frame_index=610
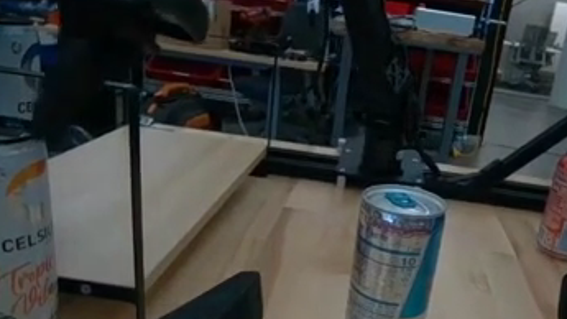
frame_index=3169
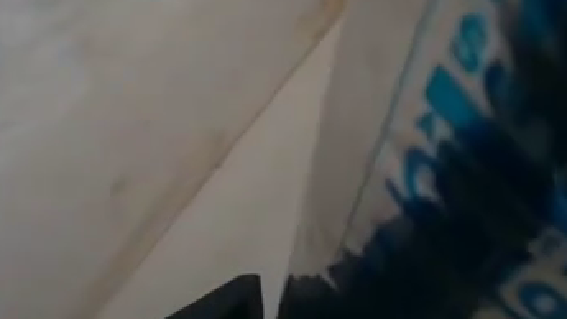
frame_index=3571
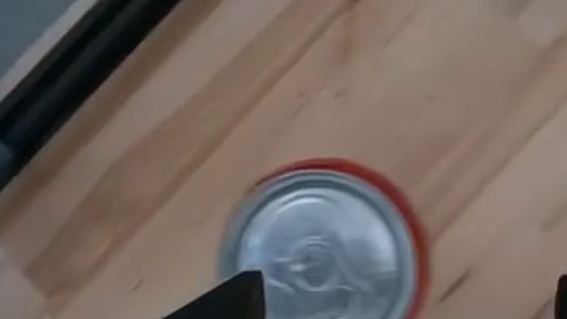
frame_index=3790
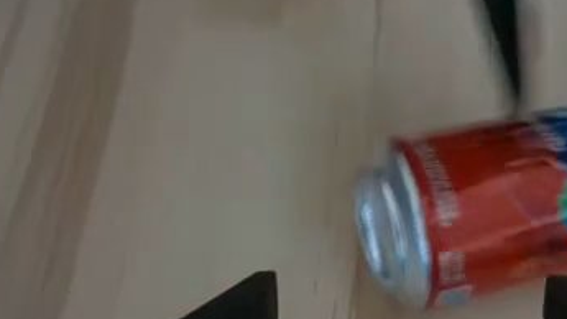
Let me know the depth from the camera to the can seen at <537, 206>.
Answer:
156 millimetres
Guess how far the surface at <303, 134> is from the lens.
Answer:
244 millimetres
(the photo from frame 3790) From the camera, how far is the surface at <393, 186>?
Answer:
167 millimetres
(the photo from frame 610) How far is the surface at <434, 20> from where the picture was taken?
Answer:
3160 millimetres
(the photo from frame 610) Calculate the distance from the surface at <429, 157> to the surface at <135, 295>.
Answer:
513 millimetres
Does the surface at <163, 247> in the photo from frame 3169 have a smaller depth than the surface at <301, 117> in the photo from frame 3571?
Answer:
yes
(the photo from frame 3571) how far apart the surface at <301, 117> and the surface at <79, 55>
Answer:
111 millimetres
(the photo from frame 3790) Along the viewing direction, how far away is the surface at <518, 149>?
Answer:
163 millimetres
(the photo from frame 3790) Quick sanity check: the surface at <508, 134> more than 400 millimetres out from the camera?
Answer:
no
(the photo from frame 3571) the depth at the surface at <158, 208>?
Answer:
276 millimetres
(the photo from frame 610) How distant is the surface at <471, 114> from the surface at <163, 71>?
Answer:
1984 millimetres
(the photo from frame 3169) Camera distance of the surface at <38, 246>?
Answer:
143 millimetres
